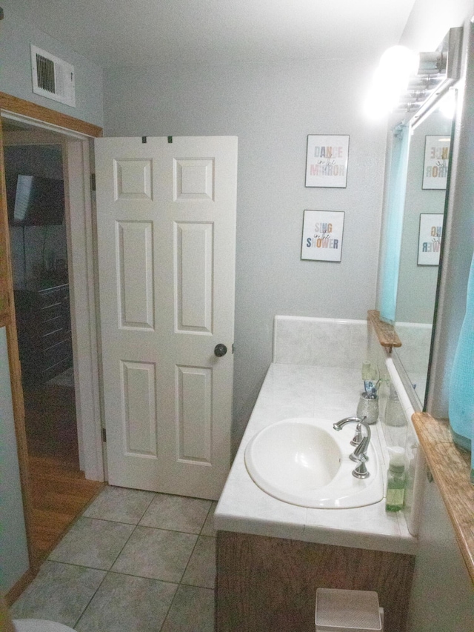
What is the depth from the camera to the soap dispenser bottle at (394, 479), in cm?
127.6
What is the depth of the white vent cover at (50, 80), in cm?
204.5
